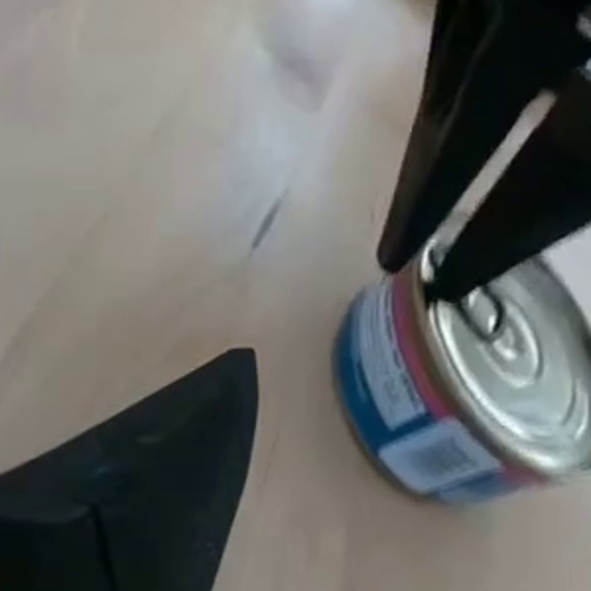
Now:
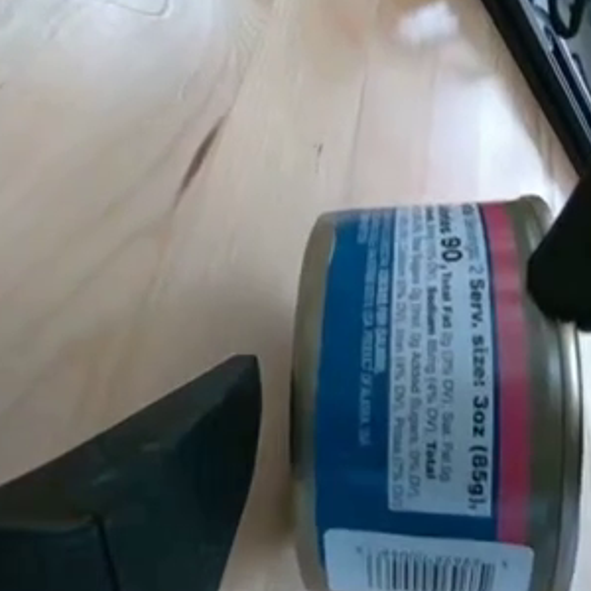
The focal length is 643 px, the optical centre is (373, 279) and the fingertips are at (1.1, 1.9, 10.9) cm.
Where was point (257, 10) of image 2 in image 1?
[306, 118]
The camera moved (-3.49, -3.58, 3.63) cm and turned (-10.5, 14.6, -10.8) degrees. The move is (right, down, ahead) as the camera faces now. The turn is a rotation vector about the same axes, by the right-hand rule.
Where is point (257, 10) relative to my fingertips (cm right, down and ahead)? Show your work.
Same point in image 1: (306, 118)
Lens distortion: small
With the camera's turn undone = (306, 118) rotated by (10.5, -14.6, 10.8) degrees = (170, -56)
Disparity in x = 170 − 257 = -87 px
Pixels from centre = 170 − 373 = -203 px
Depth = (focal length × move right − pixels from centre × move ahead) / disparity = (643 × (-3.49) − (-203) × 3.63) / (-87) = (-2244.07 − (-736.89)) / (-87) = -1507.18 / (-87) = 17.3 cm
Right of the camera = (x − centre x) × depth / focal length = (257 − 373) × 17.3 / 643 = -3.1 cm
Down from the camera = (y − centre y) × depth / focal length = (10 − 279) × 17.3 / 643 = -7.2 cm
From the fingertips = (right, down, depth) − fingertips = (-3.1, -7.2, 17.3) − (1.1, 1.9, 10.9) = (-4.2, -9.1, 6.4) cm
Would closing now pinch that exact spot? no
